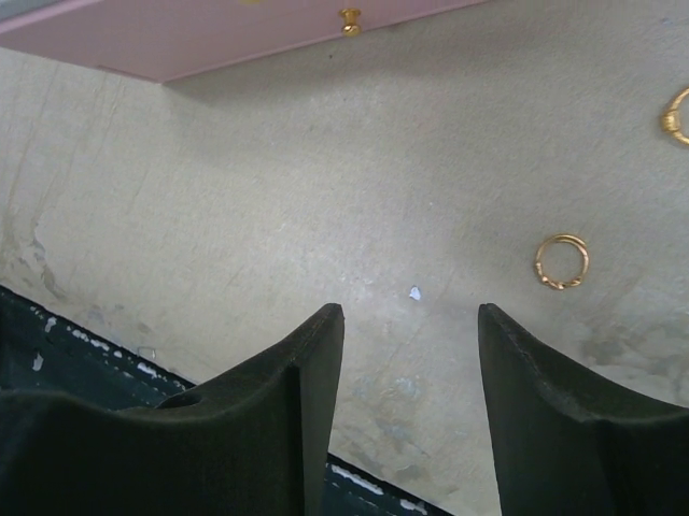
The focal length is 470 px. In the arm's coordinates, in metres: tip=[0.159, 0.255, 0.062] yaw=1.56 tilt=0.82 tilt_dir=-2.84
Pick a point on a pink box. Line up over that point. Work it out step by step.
Pink box: pixel (153, 40)
Spot straight below the gripper: (450, 284)
Offset right in the picture: about -0.103 m
Offset up in the picture: about 0.096 m
Picture right, in the arm's axes = (cos(yaw), sin(yaw)) = (cos(1.56), sin(1.56)) = (0.011, 1.000)
Picture up, in the arm's axes = (-sin(yaw), cos(yaw)) = (-1.000, 0.011)
Move = offset right * picture right + offset up * picture up = -0.103 * (0.011, 1.000) + 0.096 * (-1.000, 0.011) = (-0.097, -0.102) m
Goal = tip + move = (0.159, 0.255) + (-0.097, -0.102) = (0.062, 0.153) m
Length of the move = sqrt((-0.097)^2 + (-0.102)^2) = 0.141 m
Lined up already (within 0.02 m)? 0.141 >= 0.02, so no
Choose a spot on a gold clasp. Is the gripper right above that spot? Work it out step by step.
Gold clasp: pixel (670, 120)
Spot straight below the gripper: (450, 284)
Offset right in the picture: about 0.079 m
Offset up in the picture: about 0.063 m
Picture right, in the arm's axes = (cos(yaw), sin(yaw)) = (cos(1.56), sin(1.56)) = (0.011, 1.000)
Picture up, in the arm's axes = (-sin(yaw), cos(yaw)) = (-1.000, 0.011)
Move = offset right * picture right + offset up * picture up = 0.079 * (0.011, 1.000) + 0.063 * (-1.000, 0.011) = (-0.062, 0.080) m
Goal = tip + move = (0.159, 0.255) + (-0.062, 0.080) = (0.097, 0.335) m
Length of the move = sqrt((-0.062)^2 + 0.080^2) = 0.101 m
Lined up (within 0.02 m)? 0.101 >= 0.02, so no
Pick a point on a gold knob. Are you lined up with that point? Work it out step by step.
Gold knob: pixel (350, 27)
Spot straight below the gripper: (450, 284)
Offset right in the picture: about -0.032 m
Offset up in the picture: about 0.099 m
Picture right, in the arm's axes = (cos(yaw), sin(yaw)) = (cos(1.56), sin(1.56)) = (0.011, 1.000)
Picture up, in the arm's axes = (-sin(yaw), cos(yaw)) = (-1.000, 0.011)
Move = offset right * picture right + offset up * picture up = -0.032 * (0.011, 1.000) + 0.099 * (-1.000, 0.011) = (-0.099, -0.031) m
Goal = tip + move = (0.159, 0.255) + (-0.099, -0.031) = (0.060, 0.224) m
Length of the move = sqrt((-0.099)^2 + (-0.031)^2) = 0.104 m
Lined up (within 0.02 m)? 0.104 >= 0.02, so no
